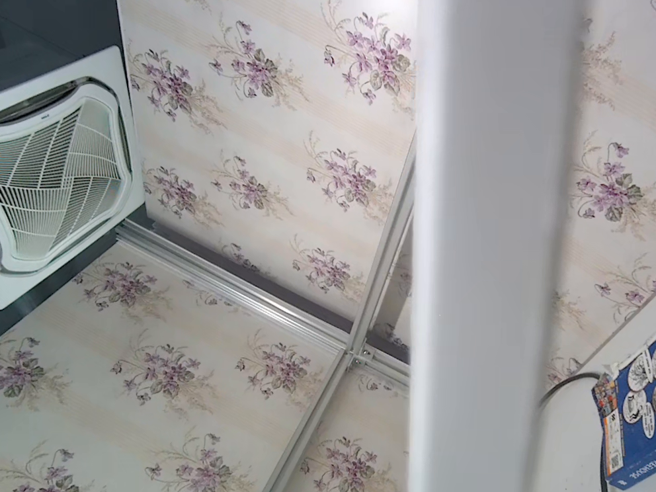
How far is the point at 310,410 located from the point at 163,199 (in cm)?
55.7

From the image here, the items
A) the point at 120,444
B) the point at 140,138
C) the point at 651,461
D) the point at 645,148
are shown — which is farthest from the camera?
the point at 140,138

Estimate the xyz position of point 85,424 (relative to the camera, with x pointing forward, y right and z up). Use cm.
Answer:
(82.6, -39.0, -28.1)

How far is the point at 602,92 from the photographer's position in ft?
1.694

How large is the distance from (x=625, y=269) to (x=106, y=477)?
867 millimetres

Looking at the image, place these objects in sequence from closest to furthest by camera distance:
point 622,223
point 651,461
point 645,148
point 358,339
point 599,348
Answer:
point 651,461 < point 645,148 < point 622,223 < point 599,348 < point 358,339

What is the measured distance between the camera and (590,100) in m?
0.529

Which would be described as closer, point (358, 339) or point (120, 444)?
point (120, 444)

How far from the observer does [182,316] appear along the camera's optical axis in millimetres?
992

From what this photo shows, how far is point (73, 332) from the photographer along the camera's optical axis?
0.936m

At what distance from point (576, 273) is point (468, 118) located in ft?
2.381

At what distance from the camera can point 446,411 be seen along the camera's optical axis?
4.4cm

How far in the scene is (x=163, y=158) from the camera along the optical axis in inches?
40.09

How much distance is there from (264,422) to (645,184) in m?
0.741

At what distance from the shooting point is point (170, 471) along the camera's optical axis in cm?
78.8

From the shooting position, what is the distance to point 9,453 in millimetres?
780

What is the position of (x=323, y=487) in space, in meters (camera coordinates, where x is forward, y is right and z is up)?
(0.791, -0.003, -0.404)

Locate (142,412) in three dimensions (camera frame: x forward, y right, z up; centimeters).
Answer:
(85.2, -31.4, -27.7)

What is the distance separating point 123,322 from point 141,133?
35.5 centimetres

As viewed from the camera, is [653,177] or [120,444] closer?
[653,177]

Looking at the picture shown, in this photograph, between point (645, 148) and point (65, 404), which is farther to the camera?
point (65, 404)

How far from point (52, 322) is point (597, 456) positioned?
95.8 centimetres

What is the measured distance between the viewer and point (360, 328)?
89.3 centimetres
